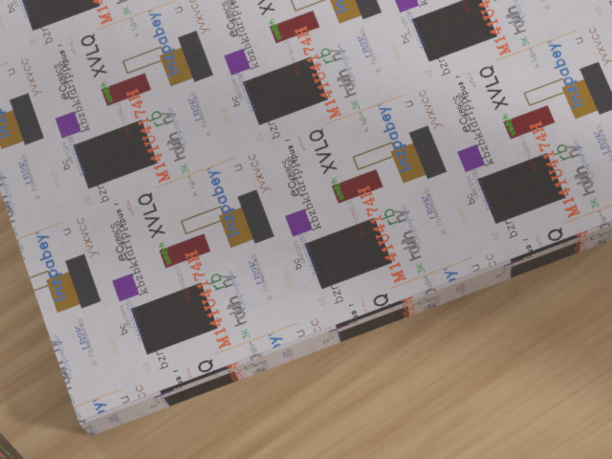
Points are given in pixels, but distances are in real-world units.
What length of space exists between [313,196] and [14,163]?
10.1 centimetres

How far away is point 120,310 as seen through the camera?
705 millimetres

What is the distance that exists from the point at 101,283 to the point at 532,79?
0.158m

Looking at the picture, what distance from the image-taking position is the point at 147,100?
72.5 centimetres

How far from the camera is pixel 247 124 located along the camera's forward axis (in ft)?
2.360

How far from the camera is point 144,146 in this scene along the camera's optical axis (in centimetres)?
72.0

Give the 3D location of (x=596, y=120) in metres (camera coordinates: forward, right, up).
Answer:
(0.710, 0.096, 0.036)

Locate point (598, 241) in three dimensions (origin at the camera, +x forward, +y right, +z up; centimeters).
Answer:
(71.5, 9.7, -0.4)

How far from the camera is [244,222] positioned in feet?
2.329

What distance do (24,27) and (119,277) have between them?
96 millimetres

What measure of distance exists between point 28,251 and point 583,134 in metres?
0.188

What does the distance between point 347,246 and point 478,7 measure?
0.308ft

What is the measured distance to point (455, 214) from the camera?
0.705m

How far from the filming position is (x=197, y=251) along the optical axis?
2.324 feet

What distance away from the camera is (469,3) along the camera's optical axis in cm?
72.5

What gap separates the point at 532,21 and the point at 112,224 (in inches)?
6.14

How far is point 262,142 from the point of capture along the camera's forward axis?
2.353 ft

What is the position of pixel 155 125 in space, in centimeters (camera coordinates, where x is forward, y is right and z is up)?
(72.2, -5.1, 3.5)
